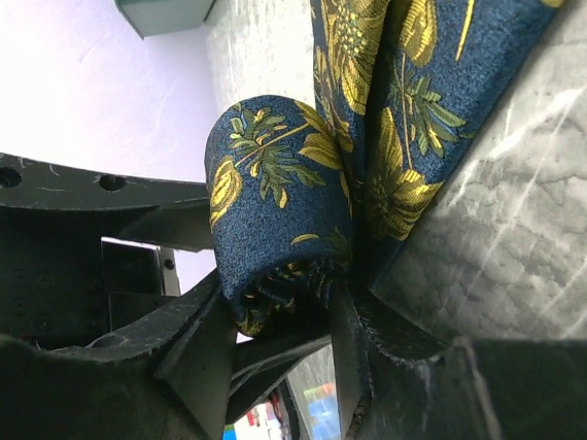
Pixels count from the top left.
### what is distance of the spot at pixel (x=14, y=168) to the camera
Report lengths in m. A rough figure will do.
Roughly 0.14 m from the viewpoint.

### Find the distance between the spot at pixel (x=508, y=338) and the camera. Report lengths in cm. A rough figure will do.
8 cm or so.

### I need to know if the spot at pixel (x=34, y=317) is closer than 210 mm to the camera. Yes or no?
yes

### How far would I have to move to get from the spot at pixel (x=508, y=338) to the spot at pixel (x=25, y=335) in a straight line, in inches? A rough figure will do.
It's about 6 in.

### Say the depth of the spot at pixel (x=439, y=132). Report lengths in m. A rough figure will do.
Its depth is about 0.08 m.

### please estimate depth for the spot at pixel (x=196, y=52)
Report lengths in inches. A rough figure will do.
Somewhere near 24 in.

